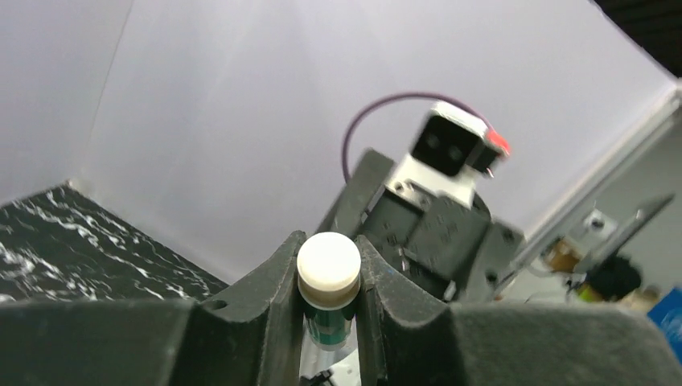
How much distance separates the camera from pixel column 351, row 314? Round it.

11 cm

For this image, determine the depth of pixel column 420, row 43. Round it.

67 cm

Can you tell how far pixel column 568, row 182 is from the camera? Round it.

76 cm

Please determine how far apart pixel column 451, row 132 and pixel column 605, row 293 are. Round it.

307 cm

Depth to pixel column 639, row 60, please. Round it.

67 cm

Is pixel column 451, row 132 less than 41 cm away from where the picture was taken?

yes

